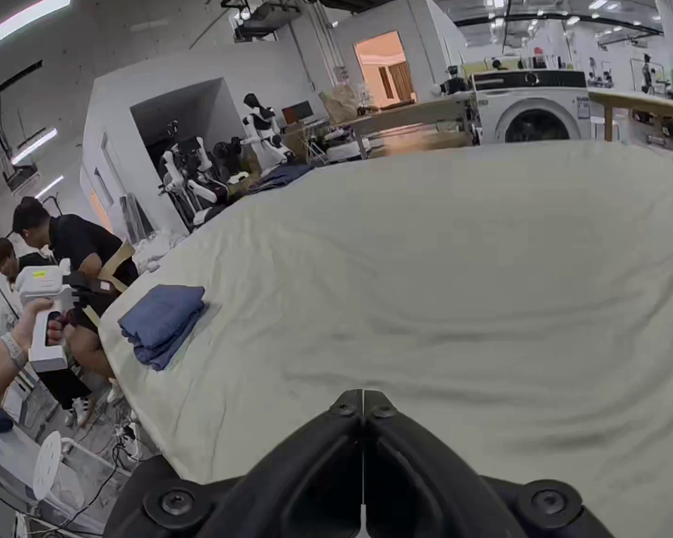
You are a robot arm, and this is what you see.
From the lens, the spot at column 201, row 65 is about 3520 mm away.
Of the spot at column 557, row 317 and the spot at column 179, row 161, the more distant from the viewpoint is the spot at column 179, row 161.
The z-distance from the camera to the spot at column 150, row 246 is 3249 mm.
